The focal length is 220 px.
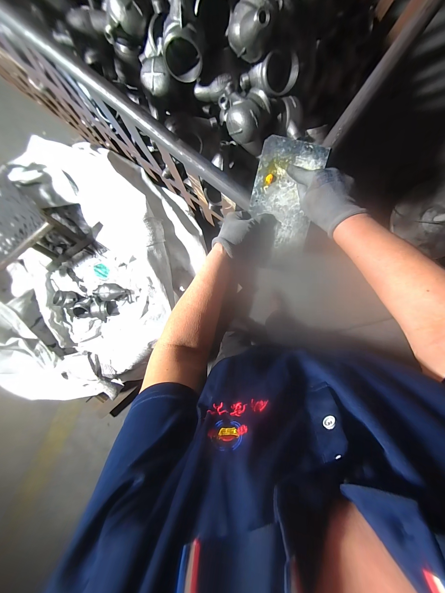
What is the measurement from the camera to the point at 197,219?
3.024 feet

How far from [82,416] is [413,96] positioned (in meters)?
2.46

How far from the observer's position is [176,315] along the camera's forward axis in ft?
1.14

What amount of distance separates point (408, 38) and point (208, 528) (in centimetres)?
71.1

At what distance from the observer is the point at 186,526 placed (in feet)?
0.46

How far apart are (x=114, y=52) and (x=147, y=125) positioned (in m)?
0.30

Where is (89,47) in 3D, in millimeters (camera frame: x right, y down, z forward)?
(-305, -570, 514)

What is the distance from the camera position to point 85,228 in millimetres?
1059

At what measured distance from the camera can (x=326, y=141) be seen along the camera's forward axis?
0.41 metres

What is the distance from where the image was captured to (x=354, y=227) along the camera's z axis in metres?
0.32

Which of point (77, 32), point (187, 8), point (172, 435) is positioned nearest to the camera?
point (172, 435)

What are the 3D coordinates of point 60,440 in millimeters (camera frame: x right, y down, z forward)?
(-927, 826, 1287)

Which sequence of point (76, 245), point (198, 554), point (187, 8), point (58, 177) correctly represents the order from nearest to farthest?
point (198, 554), point (187, 8), point (58, 177), point (76, 245)

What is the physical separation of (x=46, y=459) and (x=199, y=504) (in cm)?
165.5

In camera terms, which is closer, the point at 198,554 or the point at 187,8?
the point at 198,554

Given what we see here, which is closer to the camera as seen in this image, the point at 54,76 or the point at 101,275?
the point at 54,76

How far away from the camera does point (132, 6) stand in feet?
1.49

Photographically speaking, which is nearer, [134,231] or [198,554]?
[198,554]

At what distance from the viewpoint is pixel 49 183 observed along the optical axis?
908 millimetres

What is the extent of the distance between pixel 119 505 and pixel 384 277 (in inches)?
13.86

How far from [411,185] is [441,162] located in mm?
126

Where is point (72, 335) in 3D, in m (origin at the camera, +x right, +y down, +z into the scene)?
(-0.743, 0.193, 1.114)

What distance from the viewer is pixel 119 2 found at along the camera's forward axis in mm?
447
